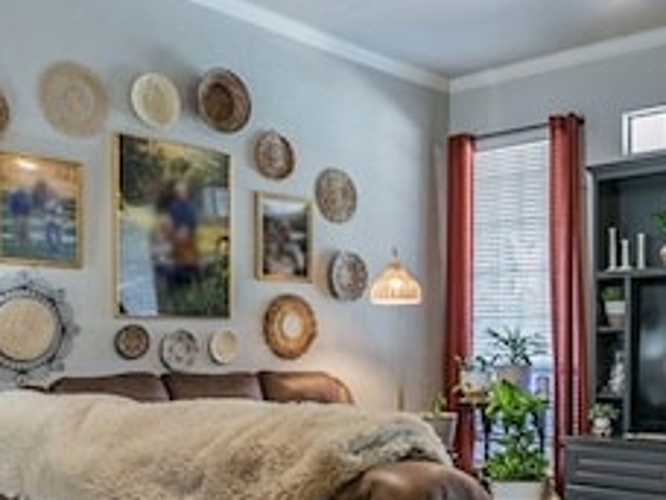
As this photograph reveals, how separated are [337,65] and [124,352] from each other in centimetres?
258

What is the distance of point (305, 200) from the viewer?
243 inches

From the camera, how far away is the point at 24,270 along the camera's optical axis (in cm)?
486

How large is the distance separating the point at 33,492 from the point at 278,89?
14.0ft

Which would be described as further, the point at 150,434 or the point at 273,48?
the point at 273,48

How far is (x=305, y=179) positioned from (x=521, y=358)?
1.98 m

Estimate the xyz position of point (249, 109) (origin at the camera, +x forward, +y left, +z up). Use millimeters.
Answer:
(5877, 490, 854)

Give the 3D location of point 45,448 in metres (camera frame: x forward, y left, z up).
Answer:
(2.12, 0.65, -0.46)

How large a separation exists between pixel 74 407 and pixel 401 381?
466 cm

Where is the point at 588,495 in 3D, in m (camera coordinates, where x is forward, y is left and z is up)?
(5.32, -1.59, -1.52)

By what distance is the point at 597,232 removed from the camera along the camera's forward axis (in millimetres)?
5866

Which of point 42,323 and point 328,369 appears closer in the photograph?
point 42,323

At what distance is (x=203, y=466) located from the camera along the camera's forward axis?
1700 mm

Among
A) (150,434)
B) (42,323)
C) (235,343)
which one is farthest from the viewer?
(235,343)

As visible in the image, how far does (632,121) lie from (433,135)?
5.33 feet

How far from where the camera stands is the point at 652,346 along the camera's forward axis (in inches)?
214

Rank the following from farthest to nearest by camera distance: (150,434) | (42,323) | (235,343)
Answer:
(235,343) → (42,323) → (150,434)

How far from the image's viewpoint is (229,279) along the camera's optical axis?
18.7ft

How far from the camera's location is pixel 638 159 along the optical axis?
18.0ft

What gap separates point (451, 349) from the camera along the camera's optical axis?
6.93 metres

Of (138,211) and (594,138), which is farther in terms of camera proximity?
(594,138)

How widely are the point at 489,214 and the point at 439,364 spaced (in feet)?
3.99

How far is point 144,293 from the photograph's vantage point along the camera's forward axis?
17.4 feet
